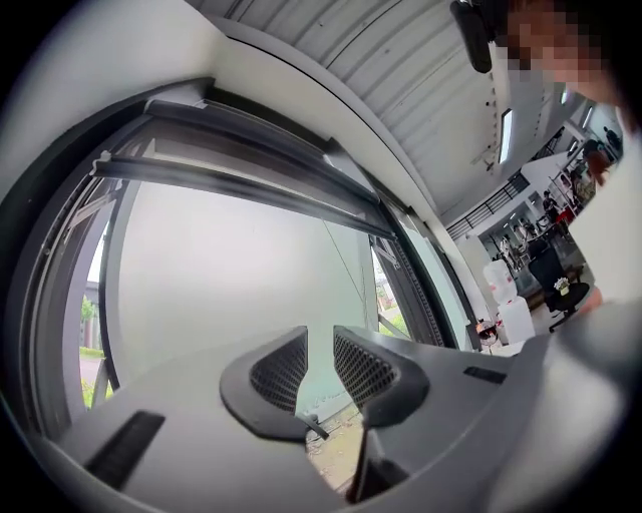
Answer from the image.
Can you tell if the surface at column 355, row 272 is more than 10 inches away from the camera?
Yes.
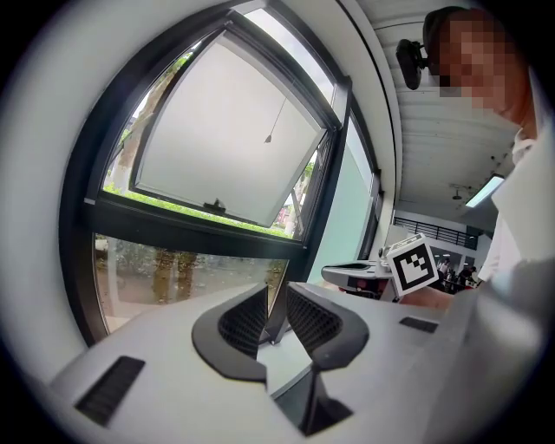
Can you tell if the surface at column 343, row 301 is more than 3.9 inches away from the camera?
No.
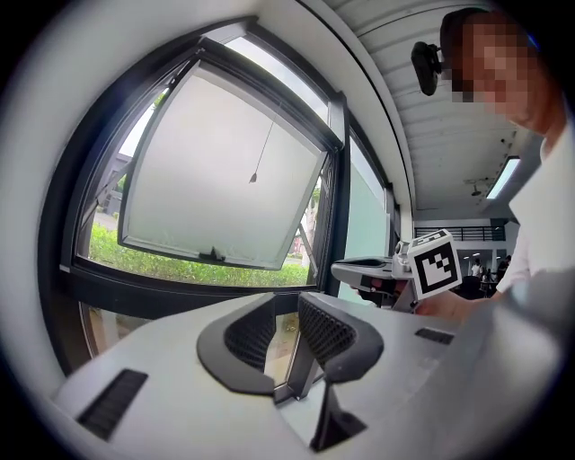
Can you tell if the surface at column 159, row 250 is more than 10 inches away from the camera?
Yes.
